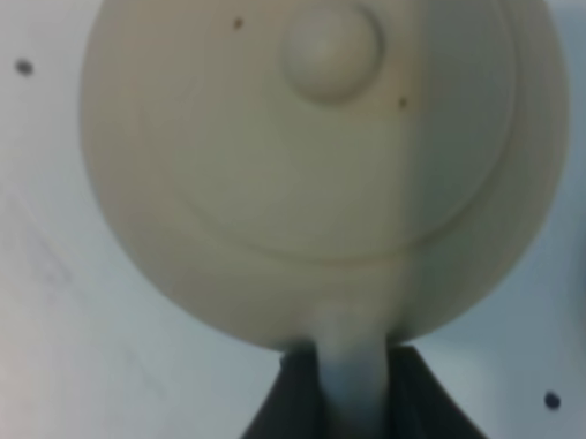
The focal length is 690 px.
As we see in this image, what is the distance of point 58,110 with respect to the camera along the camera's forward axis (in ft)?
0.89

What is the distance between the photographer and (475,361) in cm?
27.9

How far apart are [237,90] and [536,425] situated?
0.20 meters

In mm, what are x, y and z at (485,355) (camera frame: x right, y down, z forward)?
(77, 55, 279)

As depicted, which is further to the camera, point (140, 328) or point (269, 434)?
point (140, 328)

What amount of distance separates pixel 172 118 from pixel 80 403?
0.480 ft

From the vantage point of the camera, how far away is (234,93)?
6.07 inches

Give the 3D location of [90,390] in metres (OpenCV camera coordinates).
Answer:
(-0.074, 0.062, 0.259)

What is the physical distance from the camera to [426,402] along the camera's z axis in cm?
9.5

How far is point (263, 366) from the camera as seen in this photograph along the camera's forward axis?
270 mm

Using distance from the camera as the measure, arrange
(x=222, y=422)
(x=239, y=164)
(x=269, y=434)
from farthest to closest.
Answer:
(x=222, y=422)
(x=239, y=164)
(x=269, y=434)

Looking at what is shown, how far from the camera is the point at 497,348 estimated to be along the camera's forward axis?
28.0cm

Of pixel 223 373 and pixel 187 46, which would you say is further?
pixel 223 373

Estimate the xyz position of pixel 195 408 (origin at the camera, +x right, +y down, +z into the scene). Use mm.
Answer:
(-36, 70, 261)

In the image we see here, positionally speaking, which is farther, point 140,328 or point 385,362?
point 140,328

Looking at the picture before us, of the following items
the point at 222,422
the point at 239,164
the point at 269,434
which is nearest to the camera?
the point at 269,434

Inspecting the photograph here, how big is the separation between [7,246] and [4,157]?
0.03 metres

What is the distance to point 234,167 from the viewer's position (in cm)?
15.4

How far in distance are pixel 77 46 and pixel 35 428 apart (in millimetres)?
143

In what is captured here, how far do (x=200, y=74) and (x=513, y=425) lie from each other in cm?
20.1

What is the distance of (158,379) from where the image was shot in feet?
0.86

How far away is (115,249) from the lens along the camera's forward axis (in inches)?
10.53
